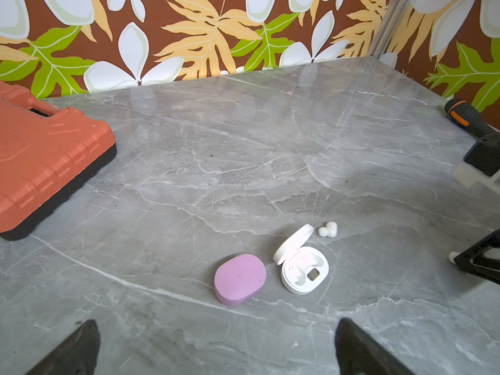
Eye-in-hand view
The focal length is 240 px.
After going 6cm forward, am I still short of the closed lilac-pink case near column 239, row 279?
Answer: Yes
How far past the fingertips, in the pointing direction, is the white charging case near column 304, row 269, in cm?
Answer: 14.5
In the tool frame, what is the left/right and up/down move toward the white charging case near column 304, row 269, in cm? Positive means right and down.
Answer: +10.3, +10.0
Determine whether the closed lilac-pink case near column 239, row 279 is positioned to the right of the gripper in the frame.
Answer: Yes
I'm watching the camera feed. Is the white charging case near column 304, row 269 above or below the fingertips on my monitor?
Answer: Above
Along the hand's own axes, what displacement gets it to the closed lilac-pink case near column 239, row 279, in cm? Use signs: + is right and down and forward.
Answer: +2.8, +9.5, +12.8
